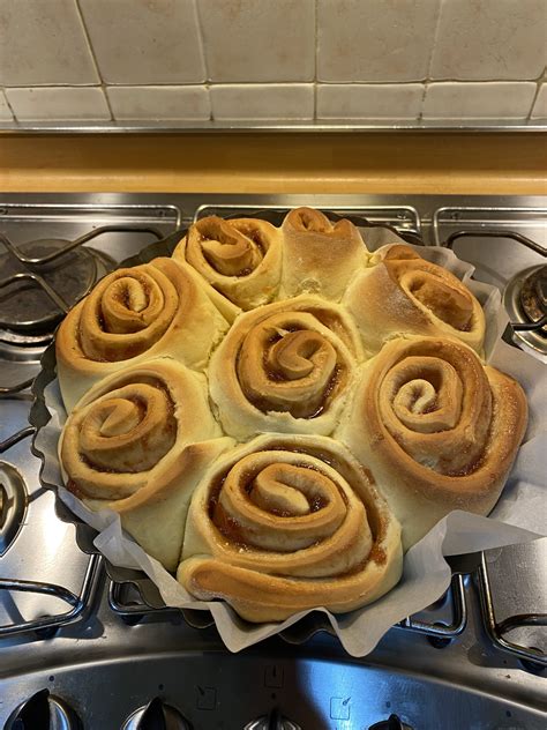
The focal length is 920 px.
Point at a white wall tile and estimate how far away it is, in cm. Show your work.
Position in the image: (479, 99)
Endpoints: (424, 102), (532, 98)
Apparent span = sqrt((532 - 424)^2 + (102 - 98)^2) = 108 px
Actual span: about 9.4 cm
Depth = focal length * actual span / apparent span = 920 * 9.4 / 108 = 80.1 cm
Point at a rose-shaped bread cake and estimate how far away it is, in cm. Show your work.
Position in the image: (290, 531)
Endpoints: (186, 529), (398, 534)
Apparent span = sqrt((398 - 186)^2 + (534 - 529)^2) = 212 px
Actual span: about 12.2 cm
Depth = focal length * actual span / apparent span = 920 * 12.2 / 212 = 52.9 cm
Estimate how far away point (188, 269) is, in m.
0.64
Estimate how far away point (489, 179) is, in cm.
82.2
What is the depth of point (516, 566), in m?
0.58
